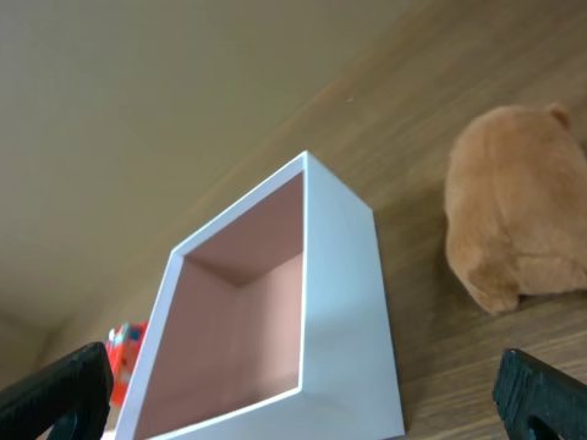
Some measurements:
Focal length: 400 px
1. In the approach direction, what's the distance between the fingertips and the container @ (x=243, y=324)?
0.250 metres
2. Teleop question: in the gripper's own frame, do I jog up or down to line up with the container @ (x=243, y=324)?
down
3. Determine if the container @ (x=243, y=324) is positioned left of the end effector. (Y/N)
Y
